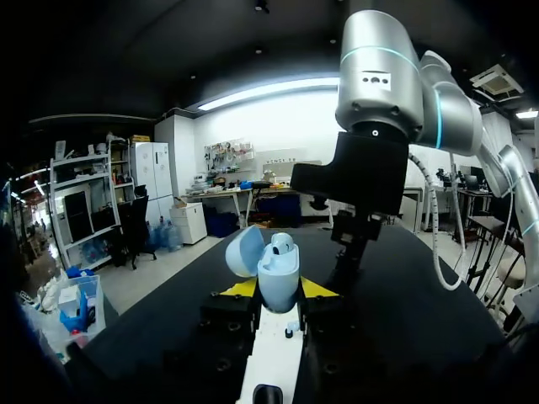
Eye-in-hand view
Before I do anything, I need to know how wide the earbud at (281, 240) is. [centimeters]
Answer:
I'd put it at 1.5 centimeters.
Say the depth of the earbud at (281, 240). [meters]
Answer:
Approximately 0.121 meters.
